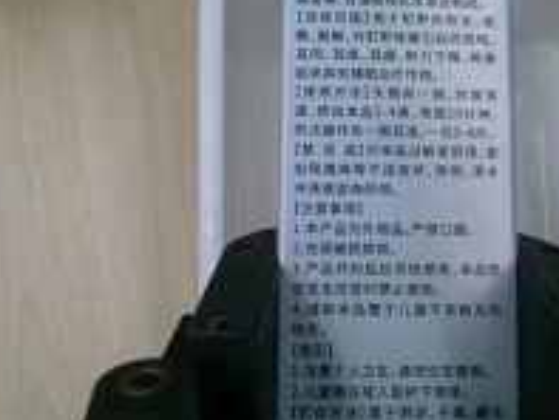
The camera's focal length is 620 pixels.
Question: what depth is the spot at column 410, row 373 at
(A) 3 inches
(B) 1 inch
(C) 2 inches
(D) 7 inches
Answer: (A) 3 inches

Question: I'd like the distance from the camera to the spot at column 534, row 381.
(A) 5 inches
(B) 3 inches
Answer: (B) 3 inches

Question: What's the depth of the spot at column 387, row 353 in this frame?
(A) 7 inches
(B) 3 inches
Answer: (B) 3 inches

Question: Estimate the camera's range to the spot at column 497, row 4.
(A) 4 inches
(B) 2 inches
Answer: (A) 4 inches

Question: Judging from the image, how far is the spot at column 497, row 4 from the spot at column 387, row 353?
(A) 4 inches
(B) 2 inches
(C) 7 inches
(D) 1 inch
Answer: (B) 2 inches

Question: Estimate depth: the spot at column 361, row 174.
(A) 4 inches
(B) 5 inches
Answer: (A) 4 inches

